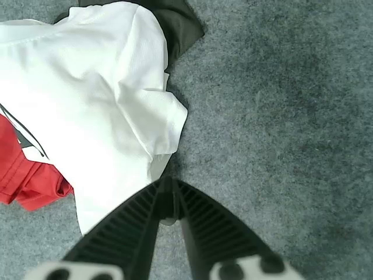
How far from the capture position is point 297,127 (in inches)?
9.85

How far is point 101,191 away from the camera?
0.689 ft

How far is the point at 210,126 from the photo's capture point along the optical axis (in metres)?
0.260

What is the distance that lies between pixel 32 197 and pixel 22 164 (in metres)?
0.042

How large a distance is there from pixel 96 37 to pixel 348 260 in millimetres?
302

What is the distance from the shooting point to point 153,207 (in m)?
0.109

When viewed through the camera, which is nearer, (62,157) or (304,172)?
(62,157)

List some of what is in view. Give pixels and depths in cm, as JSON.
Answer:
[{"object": "bunched red shirt", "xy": [24, 181], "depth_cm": 26.3}, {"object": "crumpled white shirt", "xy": [94, 111], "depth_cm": 19.5}]

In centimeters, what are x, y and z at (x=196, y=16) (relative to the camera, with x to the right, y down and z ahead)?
(1.0, -11.9, 25.2)

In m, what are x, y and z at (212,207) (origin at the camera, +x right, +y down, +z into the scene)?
(0.011, 0.027, 0.107)

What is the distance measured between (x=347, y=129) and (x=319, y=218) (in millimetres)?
89

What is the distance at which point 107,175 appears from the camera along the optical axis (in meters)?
0.204

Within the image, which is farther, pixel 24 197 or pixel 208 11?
pixel 24 197

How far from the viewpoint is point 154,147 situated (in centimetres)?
21.7

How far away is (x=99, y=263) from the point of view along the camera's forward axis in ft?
0.257

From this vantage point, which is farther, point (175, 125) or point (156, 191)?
point (175, 125)

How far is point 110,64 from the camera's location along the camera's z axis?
0.661 ft

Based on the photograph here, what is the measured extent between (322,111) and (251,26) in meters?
0.104
